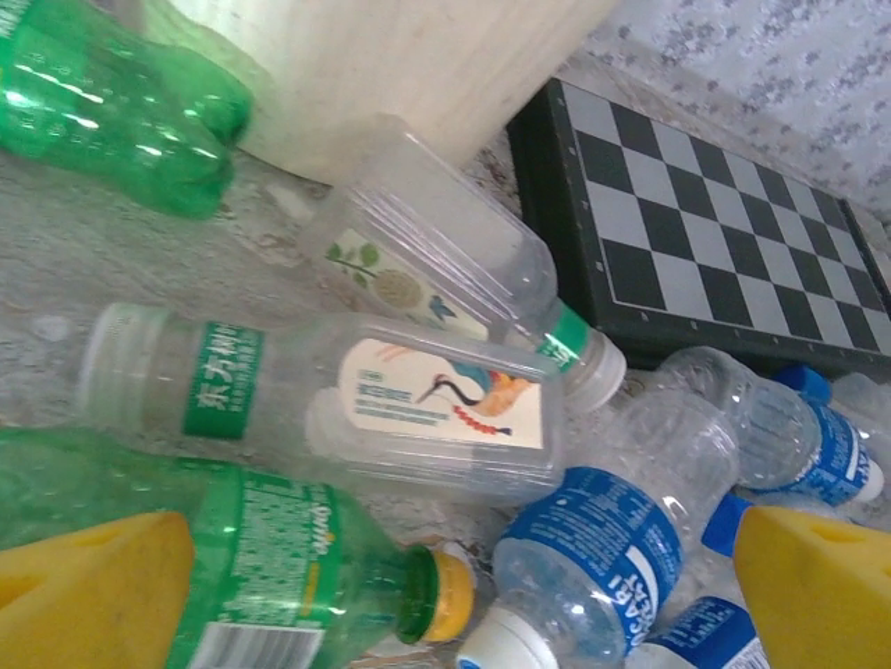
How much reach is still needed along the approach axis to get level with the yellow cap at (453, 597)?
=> 6.2cm
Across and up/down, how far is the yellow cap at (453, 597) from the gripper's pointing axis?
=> 0.2cm to the left, then 9.1cm down
